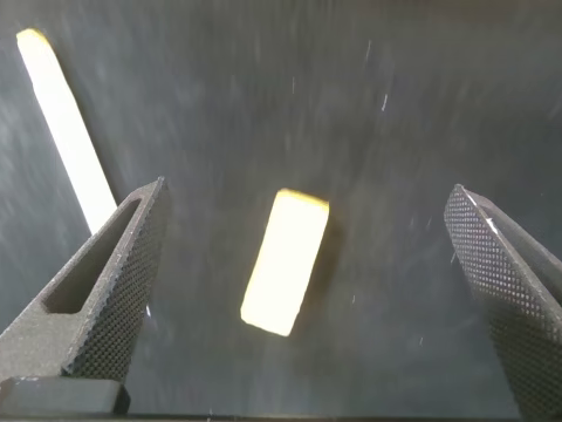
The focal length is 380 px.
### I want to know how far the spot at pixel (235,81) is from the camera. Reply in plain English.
The picture puts the spot at pixel (235,81) at a depth of 20.9 centimeters.

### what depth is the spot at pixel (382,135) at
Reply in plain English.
Measured from the camera, the spot at pixel (382,135) is 20.3 centimeters away.

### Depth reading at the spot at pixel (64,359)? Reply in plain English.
The picture puts the spot at pixel (64,359) at a depth of 6.8 centimeters.

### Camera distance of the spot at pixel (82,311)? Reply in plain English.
The camera sees the spot at pixel (82,311) at a depth of 7.8 centimeters.

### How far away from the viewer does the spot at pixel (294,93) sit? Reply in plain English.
Seen from the camera, the spot at pixel (294,93) lies at a depth of 20.6 centimeters.

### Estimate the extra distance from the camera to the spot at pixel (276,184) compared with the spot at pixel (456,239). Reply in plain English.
The difference in camera distance, the spot at pixel (276,184) minus the spot at pixel (456,239), is 9.2 centimeters.

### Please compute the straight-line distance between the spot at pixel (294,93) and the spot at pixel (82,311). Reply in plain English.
Measured in 3D, the distance from the spot at pixel (294,93) to the spot at pixel (82,311) is 16.1 centimeters.

